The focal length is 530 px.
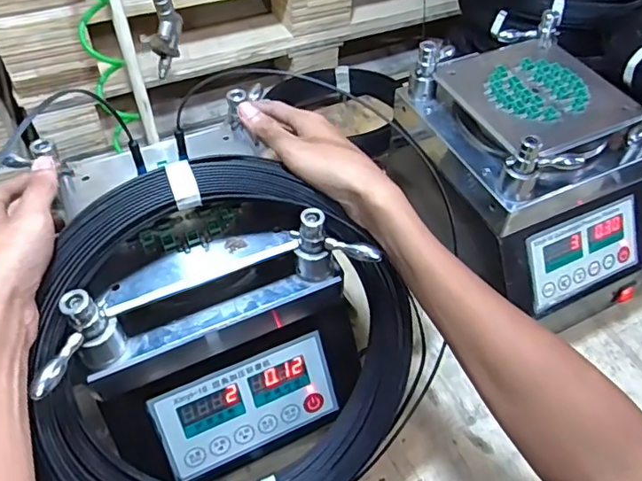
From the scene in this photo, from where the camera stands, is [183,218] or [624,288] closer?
[183,218]

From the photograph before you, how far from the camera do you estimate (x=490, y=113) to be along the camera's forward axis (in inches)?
21.12

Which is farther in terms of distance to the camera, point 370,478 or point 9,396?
point 370,478

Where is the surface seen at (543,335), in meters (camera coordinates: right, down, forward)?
(0.152, 0.064, 0.360)

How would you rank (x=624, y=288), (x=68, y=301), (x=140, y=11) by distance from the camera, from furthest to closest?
1. (x=140, y=11)
2. (x=624, y=288)
3. (x=68, y=301)

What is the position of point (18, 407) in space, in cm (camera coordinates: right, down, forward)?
(-17.6, 9.7, 32.8)

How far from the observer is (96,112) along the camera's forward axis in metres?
0.911

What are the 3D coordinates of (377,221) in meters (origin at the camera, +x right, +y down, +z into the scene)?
(0.043, -0.015, 0.402)

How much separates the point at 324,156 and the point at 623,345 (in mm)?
507

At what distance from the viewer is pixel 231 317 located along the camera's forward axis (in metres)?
0.437

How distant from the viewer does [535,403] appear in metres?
0.354

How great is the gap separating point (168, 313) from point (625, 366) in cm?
55.8

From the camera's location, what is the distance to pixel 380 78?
0.965 metres

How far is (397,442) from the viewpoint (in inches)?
23.91

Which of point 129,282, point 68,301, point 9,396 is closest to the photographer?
point 9,396

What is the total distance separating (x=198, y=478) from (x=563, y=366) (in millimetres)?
321

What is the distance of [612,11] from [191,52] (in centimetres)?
68.6

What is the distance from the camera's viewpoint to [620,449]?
1.069 feet

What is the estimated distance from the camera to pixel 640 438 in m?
0.329

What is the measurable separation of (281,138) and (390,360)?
21.6 cm

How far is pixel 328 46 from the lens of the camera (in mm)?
1014

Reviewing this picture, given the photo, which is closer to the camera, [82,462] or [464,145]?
[82,462]

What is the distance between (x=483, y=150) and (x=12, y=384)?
45.9 cm
